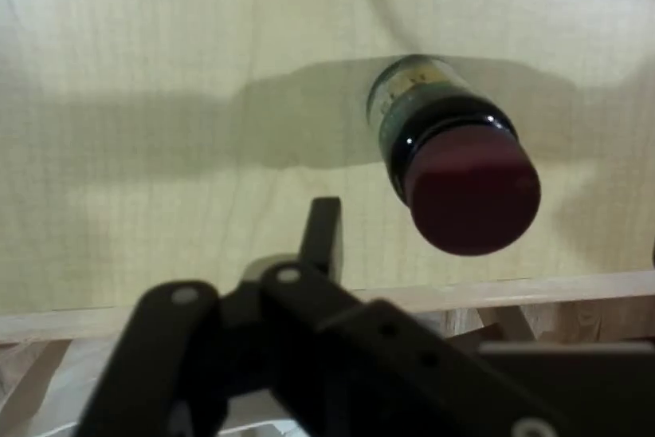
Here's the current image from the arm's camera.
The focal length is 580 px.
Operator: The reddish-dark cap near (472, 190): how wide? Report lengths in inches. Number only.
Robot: 1.6
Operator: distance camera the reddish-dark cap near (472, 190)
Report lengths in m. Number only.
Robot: 0.176
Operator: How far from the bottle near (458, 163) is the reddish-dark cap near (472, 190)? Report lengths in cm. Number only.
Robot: 1.0
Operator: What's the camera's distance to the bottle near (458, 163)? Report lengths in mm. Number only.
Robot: 174
